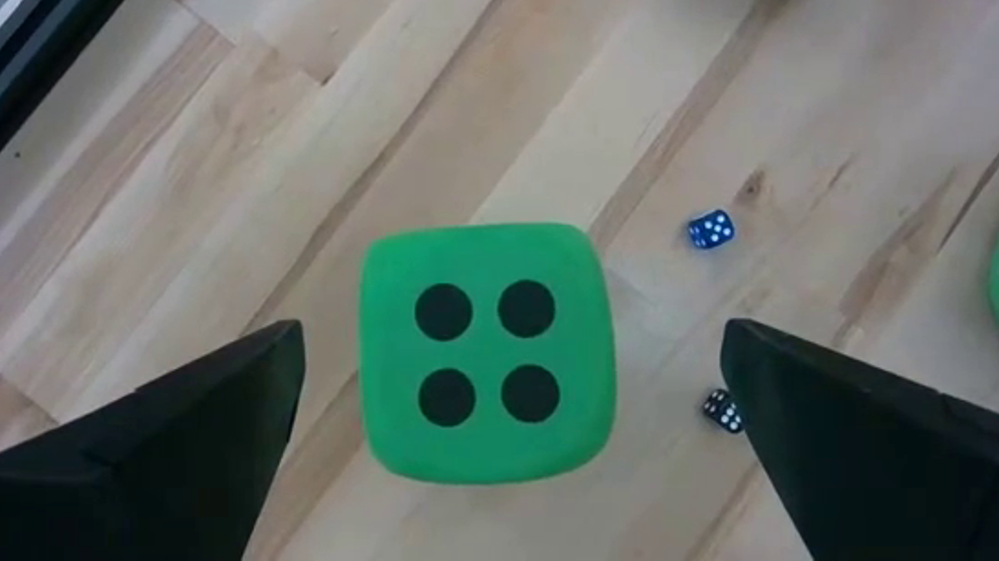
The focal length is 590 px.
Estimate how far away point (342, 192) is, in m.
0.260
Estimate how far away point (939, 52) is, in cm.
26.7
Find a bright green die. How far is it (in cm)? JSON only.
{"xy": [486, 351], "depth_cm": 17.8}
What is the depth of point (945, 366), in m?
0.259
